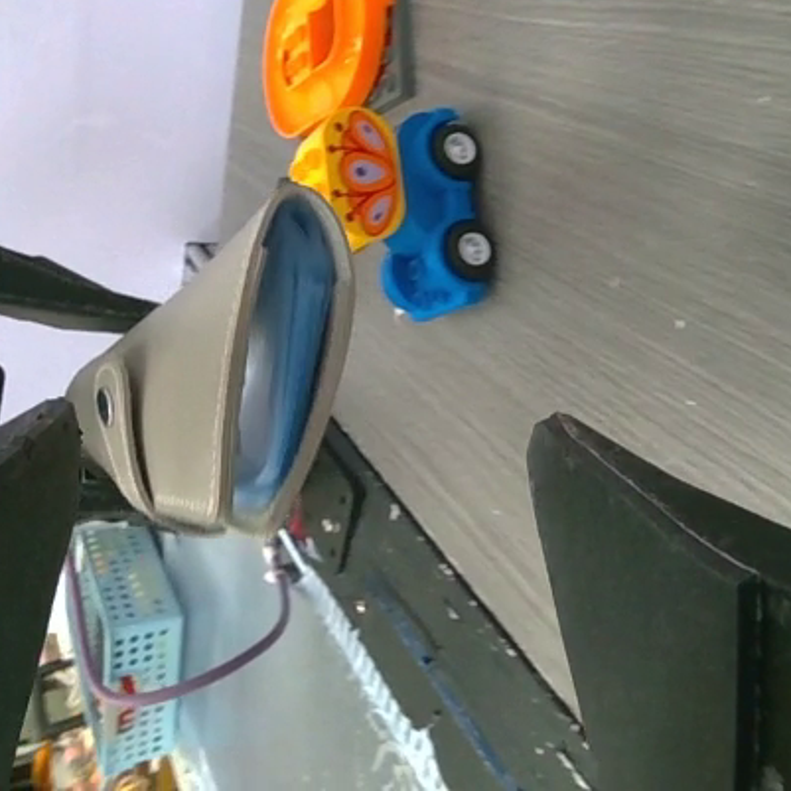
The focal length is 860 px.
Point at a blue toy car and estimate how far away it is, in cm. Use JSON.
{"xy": [442, 253], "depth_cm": 38.3}
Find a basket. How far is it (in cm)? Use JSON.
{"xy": [135, 618], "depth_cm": 88.2}
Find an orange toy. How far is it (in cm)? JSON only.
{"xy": [332, 10], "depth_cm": 49.7}
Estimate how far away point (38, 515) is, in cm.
12.4
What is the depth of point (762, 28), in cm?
26.3
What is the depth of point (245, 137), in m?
0.694
